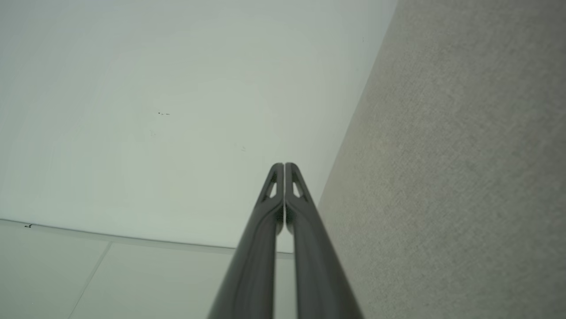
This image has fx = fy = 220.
> Is pixel x=74, y=137 further away from the camera than pixel x=106, y=188? True or false?
False.
> From this vantage point, how far off is pixel x=398, y=19? Answer in millimeters.
294 mm.
> Quick one: depth of pixel x=445, y=245? Answer in millimeters.
168 mm.
> Compare the depth of pixel x=375, y=197 and pixel x=356, y=12. Which is farther?
Pixel x=356, y=12.
> i need the depth for pixel x=429, y=195
Answer in millimeters.
191 mm.
> Work out how far pixel x=74, y=137 is from pixel x=398, y=19. Answer in millimeters.
934 mm.
